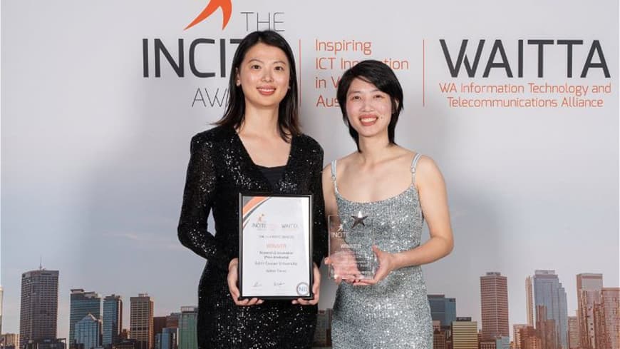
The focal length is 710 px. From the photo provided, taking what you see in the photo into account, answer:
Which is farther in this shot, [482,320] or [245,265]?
[482,320]

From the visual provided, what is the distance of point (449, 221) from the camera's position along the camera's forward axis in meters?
2.03

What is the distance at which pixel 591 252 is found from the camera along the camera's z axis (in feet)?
9.92

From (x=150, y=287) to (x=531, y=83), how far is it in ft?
6.04

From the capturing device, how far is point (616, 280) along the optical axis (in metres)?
3.03

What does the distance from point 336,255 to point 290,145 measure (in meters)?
0.39

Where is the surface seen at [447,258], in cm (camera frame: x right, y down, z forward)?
(59, 36, 302)

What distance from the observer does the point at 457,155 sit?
9.87ft

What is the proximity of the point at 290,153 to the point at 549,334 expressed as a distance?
1664 millimetres

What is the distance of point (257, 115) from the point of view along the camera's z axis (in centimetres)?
206

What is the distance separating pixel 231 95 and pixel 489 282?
1.53 meters

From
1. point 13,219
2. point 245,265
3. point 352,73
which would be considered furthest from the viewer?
point 13,219

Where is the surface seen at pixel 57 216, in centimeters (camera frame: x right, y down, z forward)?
(-106, 18, 297)

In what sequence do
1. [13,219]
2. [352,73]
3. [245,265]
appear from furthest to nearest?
[13,219]
[352,73]
[245,265]

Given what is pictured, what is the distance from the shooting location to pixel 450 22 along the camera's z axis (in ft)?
9.84

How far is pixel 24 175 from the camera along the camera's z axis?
2.96m

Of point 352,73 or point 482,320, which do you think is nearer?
point 352,73

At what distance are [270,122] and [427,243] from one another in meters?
0.57

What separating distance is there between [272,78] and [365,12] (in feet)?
3.66

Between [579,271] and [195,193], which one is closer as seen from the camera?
[195,193]

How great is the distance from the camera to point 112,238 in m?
2.97

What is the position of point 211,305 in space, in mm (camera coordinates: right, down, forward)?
(-266, 353, 1899)

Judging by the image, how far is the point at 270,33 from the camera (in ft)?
6.67
